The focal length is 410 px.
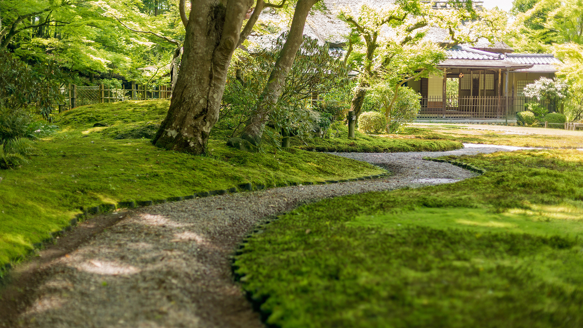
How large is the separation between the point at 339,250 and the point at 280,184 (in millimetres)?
3488

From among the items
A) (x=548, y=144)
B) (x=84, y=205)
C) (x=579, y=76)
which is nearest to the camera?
(x=84, y=205)

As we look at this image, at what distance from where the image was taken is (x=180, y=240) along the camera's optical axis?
12.0 ft

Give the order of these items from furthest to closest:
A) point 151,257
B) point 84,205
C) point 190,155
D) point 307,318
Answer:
1. point 190,155
2. point 84,205
3. point 151,257
4. point 307,318

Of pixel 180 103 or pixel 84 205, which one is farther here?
pixel 180 103

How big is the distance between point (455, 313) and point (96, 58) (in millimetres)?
17338

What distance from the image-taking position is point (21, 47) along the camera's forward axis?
16957 millimetres

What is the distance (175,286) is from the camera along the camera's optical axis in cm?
278

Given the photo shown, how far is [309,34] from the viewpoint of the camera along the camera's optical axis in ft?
75.9

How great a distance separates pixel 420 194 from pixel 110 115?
407 inches

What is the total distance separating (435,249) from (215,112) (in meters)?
5.10

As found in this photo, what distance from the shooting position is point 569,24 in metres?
28.3

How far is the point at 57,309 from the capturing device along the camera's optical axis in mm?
2551

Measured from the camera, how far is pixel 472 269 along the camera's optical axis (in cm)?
265

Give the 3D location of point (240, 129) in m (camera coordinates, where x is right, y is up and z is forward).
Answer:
(-1.23, 0.84, 10.06)

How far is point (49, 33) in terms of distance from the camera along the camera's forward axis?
18738 millimetres

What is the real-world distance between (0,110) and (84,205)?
277 centimetres

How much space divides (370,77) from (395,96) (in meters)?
1.46

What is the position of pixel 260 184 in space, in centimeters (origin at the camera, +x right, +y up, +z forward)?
(-47, -31, 627)

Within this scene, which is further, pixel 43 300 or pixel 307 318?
pixel 43 300

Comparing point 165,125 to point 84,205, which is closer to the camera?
point 84,205

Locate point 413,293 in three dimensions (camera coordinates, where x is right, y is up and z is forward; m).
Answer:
(0.68, -0.73, 2.33)

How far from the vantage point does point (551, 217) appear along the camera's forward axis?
405 cm
